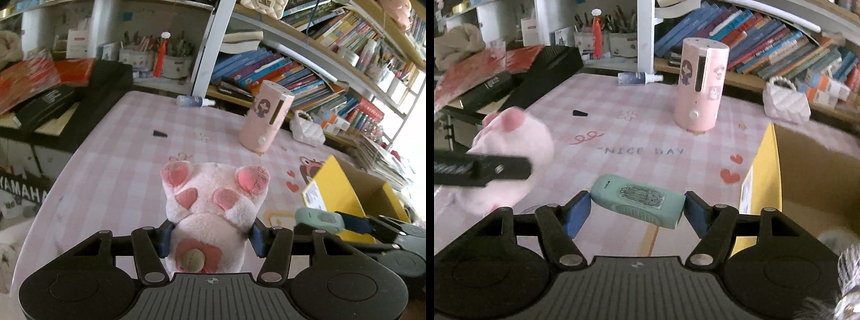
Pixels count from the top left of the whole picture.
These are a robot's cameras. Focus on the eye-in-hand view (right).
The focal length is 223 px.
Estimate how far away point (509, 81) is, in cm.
50.0
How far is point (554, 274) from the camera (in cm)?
5.0
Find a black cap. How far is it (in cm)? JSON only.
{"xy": [580, 114], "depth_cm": 45.4}
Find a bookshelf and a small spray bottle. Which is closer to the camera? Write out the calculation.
Bookshelf: at (778, 34), depth ≈ 45.9 cm
Small spray bottle: at (638, 78), depth ≈ 55.5 cm
Depths: 45.9 < 55.5
Closer: bookshelf
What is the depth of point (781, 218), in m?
0.07
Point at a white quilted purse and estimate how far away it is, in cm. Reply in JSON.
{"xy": [786, 101], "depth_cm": 43.1}
